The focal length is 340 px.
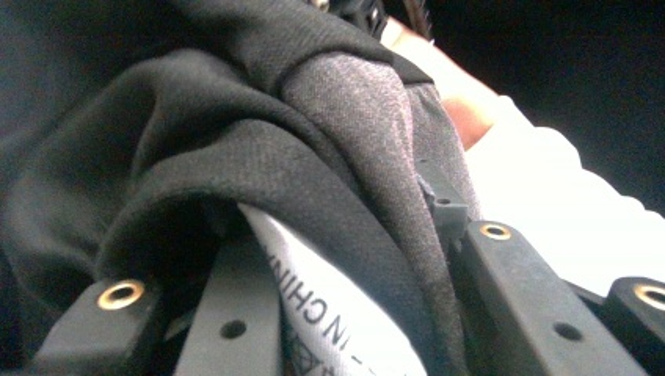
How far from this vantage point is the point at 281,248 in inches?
2.47

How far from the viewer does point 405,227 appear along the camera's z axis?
0.237 ft

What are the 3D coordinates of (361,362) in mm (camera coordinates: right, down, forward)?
(5, 29, 56)

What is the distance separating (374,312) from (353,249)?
1.2 centimetres

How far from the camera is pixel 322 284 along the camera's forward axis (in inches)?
2.37

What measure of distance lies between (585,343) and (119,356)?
0.069 meters

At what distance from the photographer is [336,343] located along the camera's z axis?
0.187 ft

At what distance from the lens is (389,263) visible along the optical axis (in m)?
0.065

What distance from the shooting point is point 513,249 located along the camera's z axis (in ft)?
0.238

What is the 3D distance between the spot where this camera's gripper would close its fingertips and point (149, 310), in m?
0.066

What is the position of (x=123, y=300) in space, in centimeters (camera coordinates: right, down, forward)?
(-3.8, 2.0, 6.1)

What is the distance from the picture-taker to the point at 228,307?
0.189 ft

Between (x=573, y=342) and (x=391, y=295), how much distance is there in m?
0.028

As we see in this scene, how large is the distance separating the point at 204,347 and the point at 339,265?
26mm

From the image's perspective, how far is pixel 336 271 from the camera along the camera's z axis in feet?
0.205

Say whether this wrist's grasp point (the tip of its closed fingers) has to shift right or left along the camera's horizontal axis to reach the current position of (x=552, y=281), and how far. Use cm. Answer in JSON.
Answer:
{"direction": "right", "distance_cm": 3.6}

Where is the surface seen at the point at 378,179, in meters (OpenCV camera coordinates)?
(0.010, -0.002, 0.073)

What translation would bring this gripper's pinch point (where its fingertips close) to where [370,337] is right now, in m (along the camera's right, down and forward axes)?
(0.002, 0.030, -0.050)

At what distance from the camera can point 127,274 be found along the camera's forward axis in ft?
0.222
